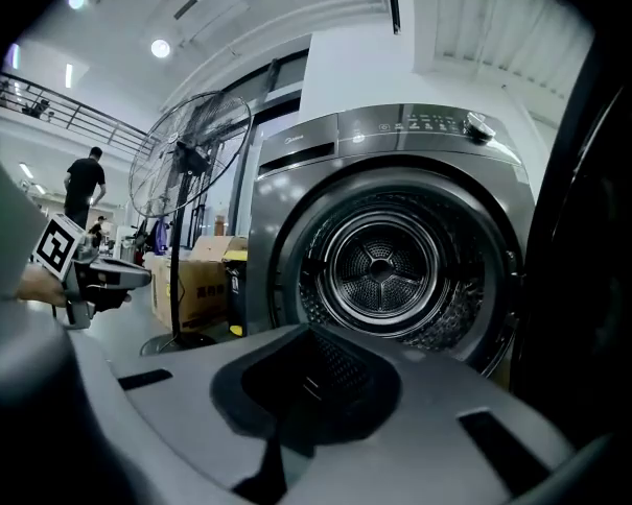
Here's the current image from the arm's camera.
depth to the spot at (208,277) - 987 mm.
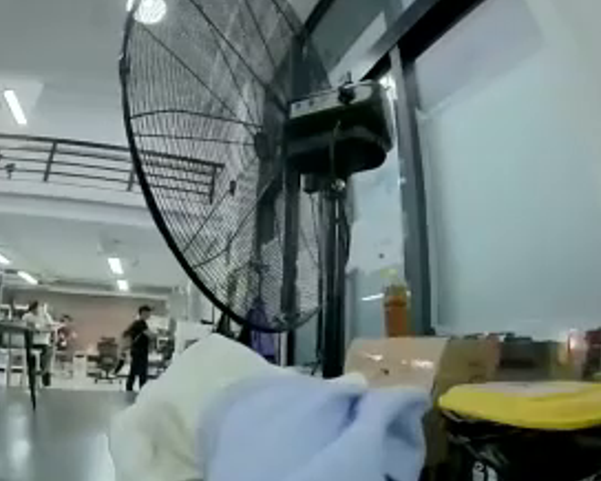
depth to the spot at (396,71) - 2212 mm.
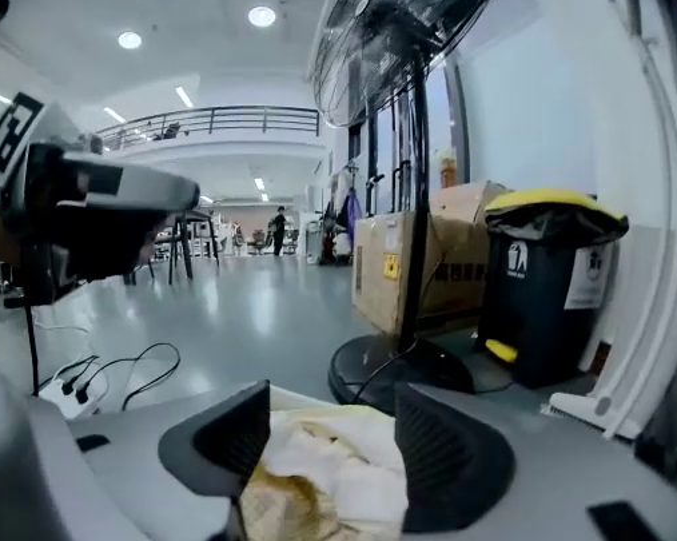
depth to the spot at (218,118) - 3872 mm.
